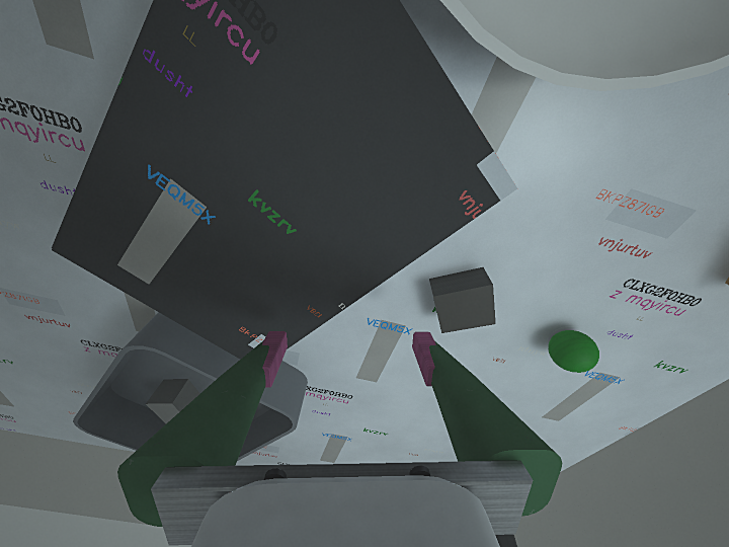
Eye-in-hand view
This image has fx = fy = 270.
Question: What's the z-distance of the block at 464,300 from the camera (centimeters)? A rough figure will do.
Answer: 16cm.

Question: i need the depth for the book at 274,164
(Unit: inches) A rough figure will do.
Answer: 4in.

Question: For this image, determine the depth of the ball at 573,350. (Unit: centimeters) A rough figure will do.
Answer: 18cm.

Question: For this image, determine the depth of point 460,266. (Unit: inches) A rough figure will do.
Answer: 7in.

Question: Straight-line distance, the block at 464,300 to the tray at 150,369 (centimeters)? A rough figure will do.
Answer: 28cm.

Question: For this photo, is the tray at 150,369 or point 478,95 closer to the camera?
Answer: Point 478,95.

